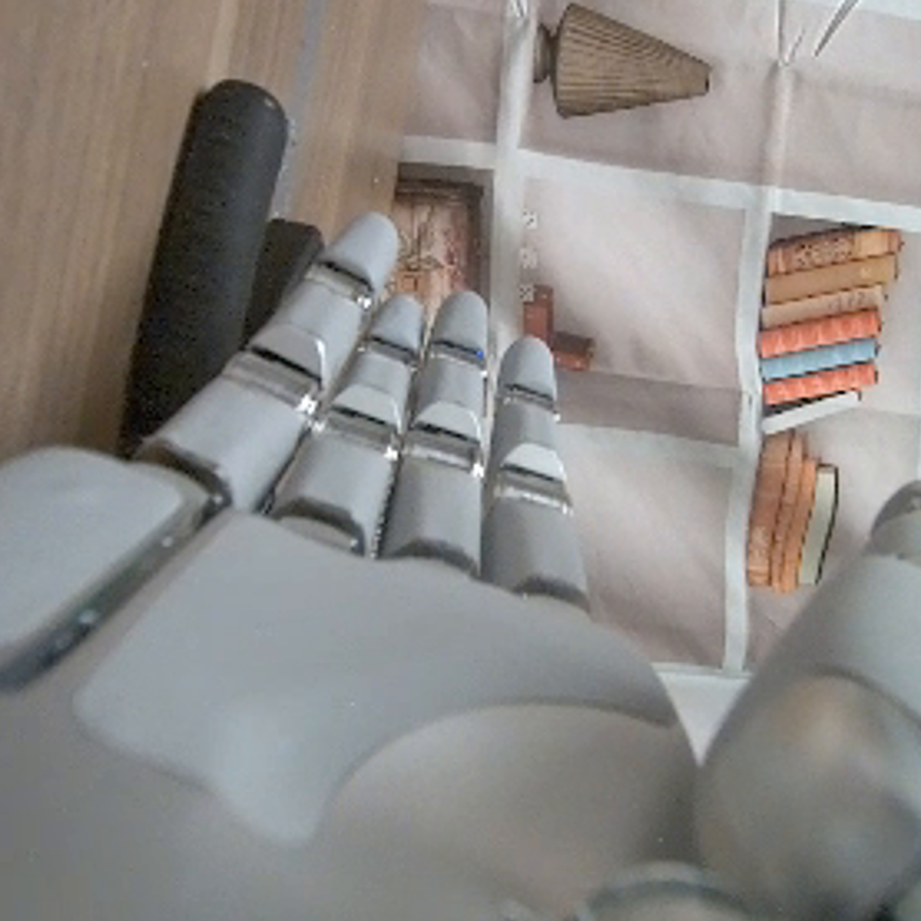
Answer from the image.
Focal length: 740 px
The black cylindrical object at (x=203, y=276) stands 2.0cm high.
